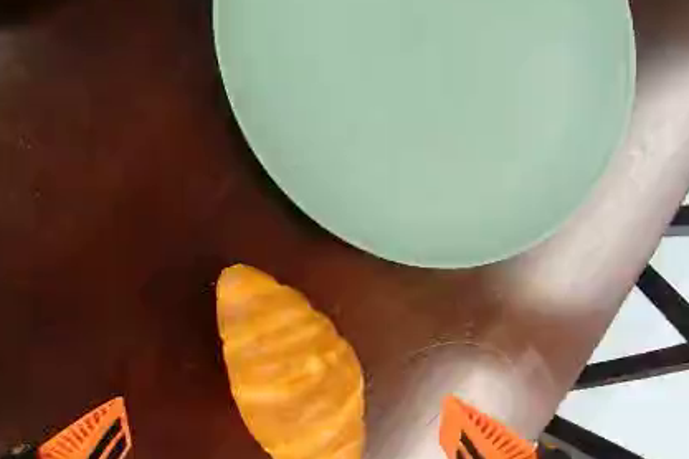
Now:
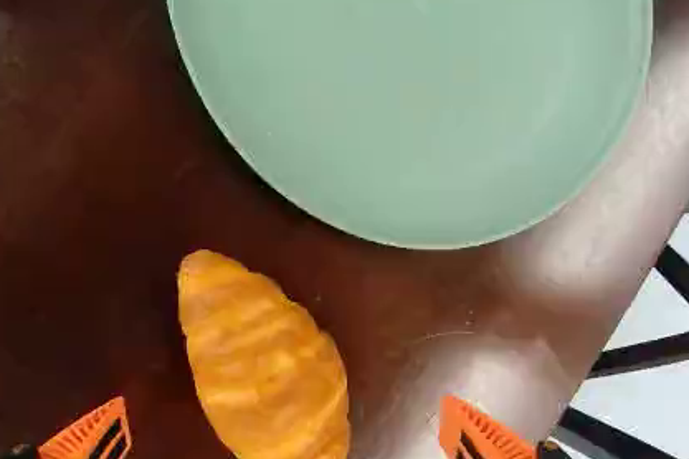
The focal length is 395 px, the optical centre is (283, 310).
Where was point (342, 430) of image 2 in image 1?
[358, 427]
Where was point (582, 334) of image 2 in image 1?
[570, 346]
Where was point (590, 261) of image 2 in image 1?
[578, 280]
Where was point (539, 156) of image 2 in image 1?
[533, 187]
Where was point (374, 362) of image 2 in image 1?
[384, 367]
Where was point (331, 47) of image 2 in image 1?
[354, 87]
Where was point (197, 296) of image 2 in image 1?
[235, 304]
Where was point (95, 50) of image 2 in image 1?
[146, 84]
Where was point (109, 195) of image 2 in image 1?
[155, 213]
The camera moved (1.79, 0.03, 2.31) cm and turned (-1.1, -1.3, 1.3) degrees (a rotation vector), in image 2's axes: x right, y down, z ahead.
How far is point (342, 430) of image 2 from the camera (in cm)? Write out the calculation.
Match in image 1: (358, 427)
Lens distortion: small
With the camera's turn undone = (358, 427) rotated by (1.1, 1.3, -1.3) degrees = (369, 417)
Parallax in x = 369 - 342 = 27 px
Pixels from centre = 369 - 283 = 86 px
Depth = (focal length · move right - pixels from centre · move ahead) / parallax = (395 · 1.79 - 86 · 2.31) / 27 = (707.05 - 198.66) / 27 = 508.39 / 27 = 18.8 cm
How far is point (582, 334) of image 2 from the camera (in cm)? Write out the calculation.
Match in image 1: (570, 346)
Lens distortion: small
With the camera's turn undone = (570, 346) rotated by (1.1, 1.3, -1.3) degrees = (584, 332)
Parallax in x = 584 - 582 = 2 px, too small to triangulate
Depth by eye ≈ 23.2 cm
